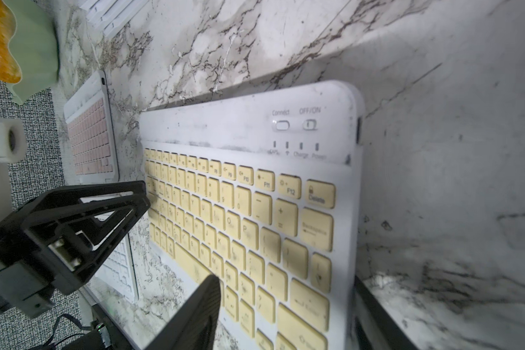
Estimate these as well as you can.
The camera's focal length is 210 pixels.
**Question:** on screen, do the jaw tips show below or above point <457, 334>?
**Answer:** The jaw tips appear above point <457, 334> in the camera image.

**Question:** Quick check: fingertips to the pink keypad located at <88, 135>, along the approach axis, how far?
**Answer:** 28.8 cm in the pointing direction.

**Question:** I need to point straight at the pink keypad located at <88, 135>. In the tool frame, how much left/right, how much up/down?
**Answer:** To line the gripper up with the pink keypad located at <88, 135> in its own frame, it should move 33.6 cm to the left and 3.0 cm down.

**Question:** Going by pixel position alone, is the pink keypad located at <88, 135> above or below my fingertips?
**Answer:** In the 2D image, the pink keypad located at <88, 135> is above the fingertips.

